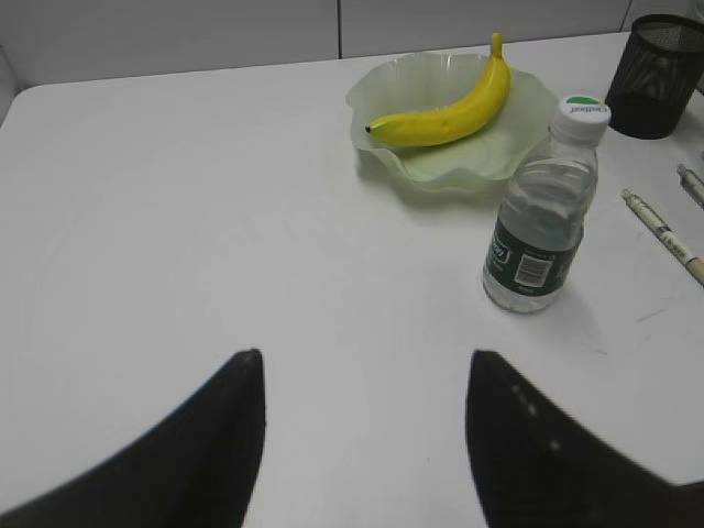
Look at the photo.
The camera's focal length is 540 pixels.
quick check: the bottle at (x=536, y=239) left or right of the tool tip right
